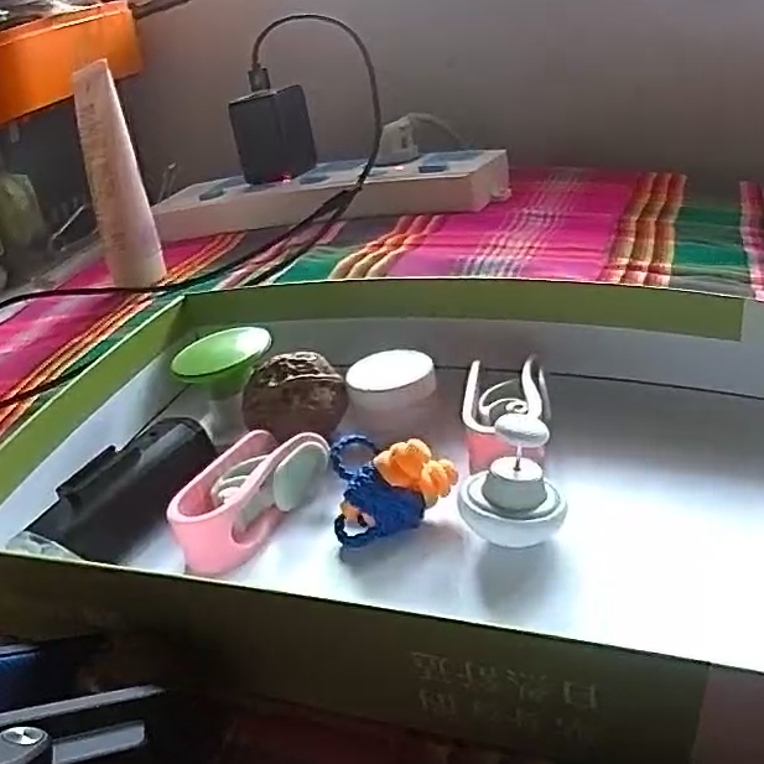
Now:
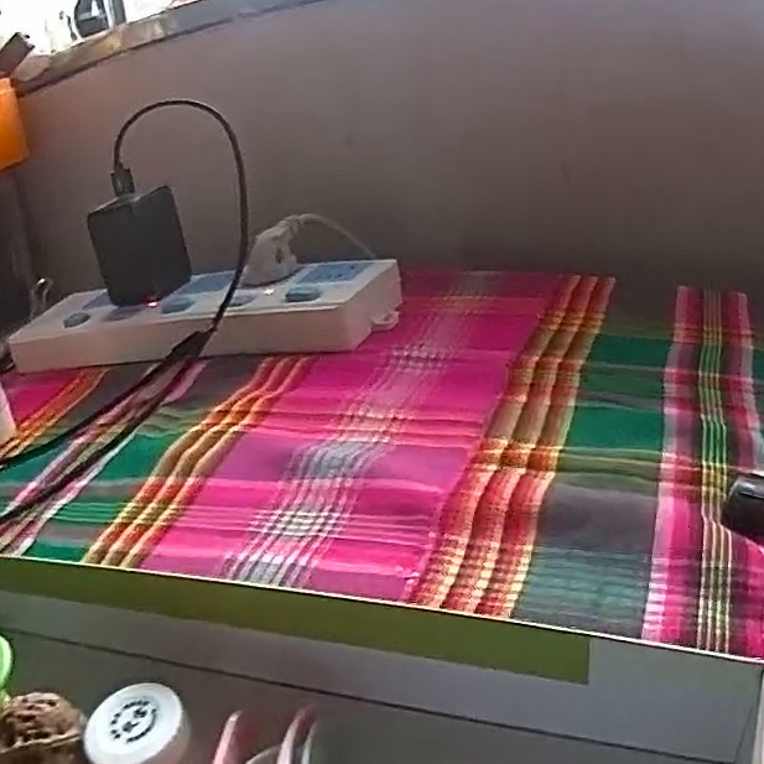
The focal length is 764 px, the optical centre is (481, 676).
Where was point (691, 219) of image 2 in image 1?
[748, 133]
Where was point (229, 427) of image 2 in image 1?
[390, 250]
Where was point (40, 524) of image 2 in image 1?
hidden
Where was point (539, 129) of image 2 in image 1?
[618, 55]
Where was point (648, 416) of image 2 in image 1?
[733, 251]
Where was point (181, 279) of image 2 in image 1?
[309, 165]
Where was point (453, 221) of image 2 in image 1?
[543, 130]
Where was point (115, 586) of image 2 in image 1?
[355, 296]
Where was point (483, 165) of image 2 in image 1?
[569, 84]
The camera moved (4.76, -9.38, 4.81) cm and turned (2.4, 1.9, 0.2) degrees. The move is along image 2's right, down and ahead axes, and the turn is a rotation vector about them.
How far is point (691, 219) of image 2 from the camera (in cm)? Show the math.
In image 1: (748, 133)
Lens distortion: too large to triangulate
Depth ≈ 40.0 cm
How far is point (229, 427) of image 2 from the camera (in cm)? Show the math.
In image 1: (390, 250)
Lens distortion: too large to triangulate
Depth ≈ 29.7 cm
